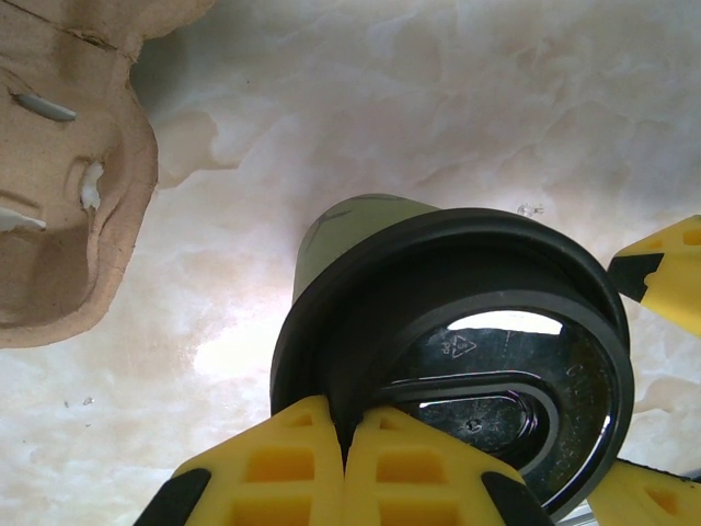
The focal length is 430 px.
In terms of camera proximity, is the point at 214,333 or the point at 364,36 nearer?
the point at 364,36

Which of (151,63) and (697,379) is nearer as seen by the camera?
(151,63)

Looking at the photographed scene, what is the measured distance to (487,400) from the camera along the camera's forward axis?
0.304 feet

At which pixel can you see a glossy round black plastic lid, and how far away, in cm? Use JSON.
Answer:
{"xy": [362, 318], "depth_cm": 8.5}

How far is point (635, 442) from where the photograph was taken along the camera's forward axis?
0.905 feet

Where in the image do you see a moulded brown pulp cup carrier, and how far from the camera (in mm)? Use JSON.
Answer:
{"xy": [65, 219], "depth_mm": 175}

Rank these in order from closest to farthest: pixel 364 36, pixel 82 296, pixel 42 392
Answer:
pixel 82 296, pixel 364 36, pixel 42 392

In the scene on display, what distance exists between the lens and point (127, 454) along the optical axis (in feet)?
0.72

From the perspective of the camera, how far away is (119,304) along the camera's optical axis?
7.57 inches

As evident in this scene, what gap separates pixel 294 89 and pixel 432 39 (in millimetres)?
60

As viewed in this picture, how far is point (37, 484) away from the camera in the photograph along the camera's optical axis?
21.7 cm

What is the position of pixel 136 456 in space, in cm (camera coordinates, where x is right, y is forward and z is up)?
(-10.7, 22.0, -9.8)

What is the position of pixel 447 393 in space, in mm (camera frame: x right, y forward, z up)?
(21, 87, -26)

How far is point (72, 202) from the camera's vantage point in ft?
0.57

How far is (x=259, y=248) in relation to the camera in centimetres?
19.4

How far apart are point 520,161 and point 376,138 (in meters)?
0.07

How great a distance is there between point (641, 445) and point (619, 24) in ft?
0.83

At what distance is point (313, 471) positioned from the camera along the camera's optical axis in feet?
0.21
